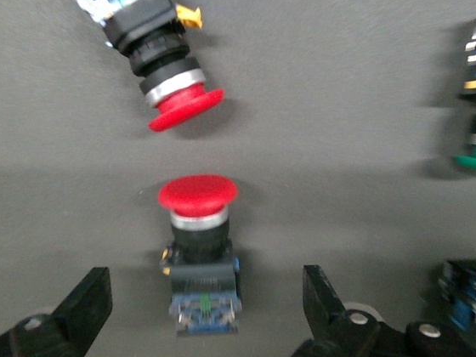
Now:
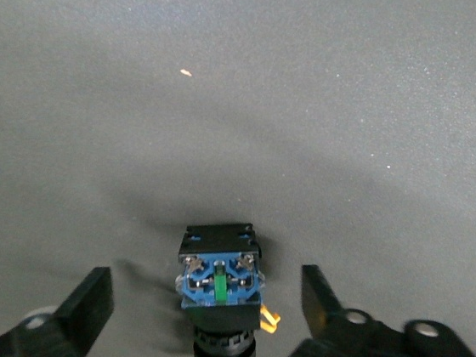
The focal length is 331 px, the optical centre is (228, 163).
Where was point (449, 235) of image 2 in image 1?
out of view
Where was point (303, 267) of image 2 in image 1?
on the gripper
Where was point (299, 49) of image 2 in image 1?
out of view
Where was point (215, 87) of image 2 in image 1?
out of view
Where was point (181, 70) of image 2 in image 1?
out of view
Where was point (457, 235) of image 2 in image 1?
out of view
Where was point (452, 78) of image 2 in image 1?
out of view
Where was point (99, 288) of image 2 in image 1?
on the gripper
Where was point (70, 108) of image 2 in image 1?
out of view
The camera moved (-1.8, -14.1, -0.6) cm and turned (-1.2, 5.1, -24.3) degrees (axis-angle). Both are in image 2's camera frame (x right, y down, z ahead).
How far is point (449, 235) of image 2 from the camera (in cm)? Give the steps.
Match in image 1: out of view, so can't triangulate
Depth by eye ≈ 16.5 cm
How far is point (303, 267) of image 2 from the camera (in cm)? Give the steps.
Match in image 1: it moves with the camera, so can't triangulate
Depth by eye ≈ 14.5 cm
